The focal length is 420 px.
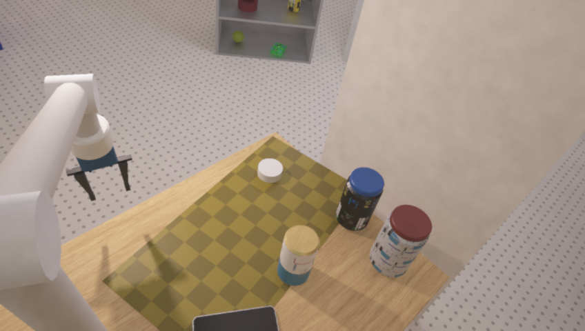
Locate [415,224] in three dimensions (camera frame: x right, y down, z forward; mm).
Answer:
(232, 111, 785)

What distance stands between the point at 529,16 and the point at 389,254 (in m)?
0.54

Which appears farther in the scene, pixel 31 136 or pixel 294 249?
pixel 294 249

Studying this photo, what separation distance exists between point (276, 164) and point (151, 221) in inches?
12.42

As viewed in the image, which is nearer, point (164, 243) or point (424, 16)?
point (164, 243)

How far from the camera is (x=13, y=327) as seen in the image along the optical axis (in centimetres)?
70.1

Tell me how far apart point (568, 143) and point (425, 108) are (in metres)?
0.33

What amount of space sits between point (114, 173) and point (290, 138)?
825 millimetres

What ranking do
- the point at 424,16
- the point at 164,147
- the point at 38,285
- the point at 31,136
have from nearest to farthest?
the point at 38,285 → the point at 31,136 → the point at 424,16 → the point at 164,147

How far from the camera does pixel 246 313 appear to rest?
0.76 metres

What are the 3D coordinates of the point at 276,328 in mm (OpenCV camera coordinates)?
(-28, 295, 753)

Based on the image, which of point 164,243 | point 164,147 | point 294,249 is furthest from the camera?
point 164,147

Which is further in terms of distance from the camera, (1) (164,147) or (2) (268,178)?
(1) (164,147)

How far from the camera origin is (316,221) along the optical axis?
0.94m

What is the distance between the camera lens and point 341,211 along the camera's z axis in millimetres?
911

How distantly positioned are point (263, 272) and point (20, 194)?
62.9 centimetres

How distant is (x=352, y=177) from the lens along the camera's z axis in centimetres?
85.7

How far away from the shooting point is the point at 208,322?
0.74 meters

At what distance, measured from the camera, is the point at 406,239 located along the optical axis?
77.1cm

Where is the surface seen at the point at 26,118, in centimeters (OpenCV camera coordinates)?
(-122.4, -21.8, 191.6)

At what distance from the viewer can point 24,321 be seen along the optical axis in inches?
12.24

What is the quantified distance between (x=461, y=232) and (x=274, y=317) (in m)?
0.65

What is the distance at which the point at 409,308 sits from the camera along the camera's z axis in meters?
0.83
